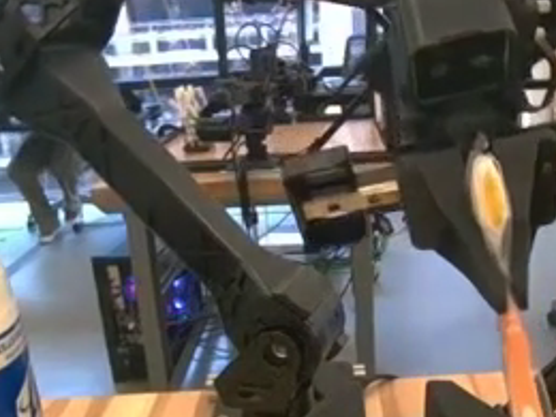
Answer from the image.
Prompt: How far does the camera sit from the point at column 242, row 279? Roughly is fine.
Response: about 47 centimeters

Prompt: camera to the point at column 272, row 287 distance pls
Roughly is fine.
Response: about 47 centimeters

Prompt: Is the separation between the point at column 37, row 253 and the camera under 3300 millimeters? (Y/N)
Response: N

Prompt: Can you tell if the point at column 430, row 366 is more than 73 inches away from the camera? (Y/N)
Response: Y

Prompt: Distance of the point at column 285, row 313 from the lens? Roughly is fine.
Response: about 46 centimeters

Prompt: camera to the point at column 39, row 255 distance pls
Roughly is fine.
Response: about 425 centimeters

